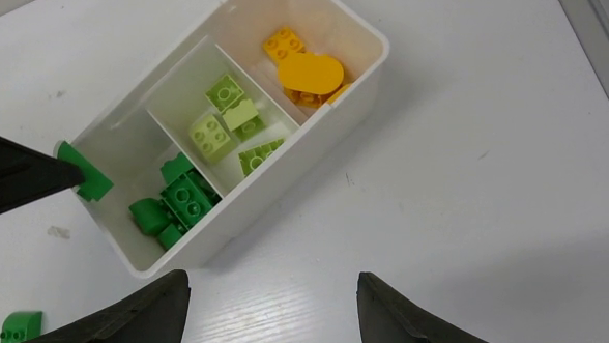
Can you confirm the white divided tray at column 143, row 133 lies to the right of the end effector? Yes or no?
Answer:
no
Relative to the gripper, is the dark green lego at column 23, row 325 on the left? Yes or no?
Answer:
yes
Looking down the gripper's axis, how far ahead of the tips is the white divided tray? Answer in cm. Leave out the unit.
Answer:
23.8
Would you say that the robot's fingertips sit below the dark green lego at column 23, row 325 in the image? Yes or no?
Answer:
no
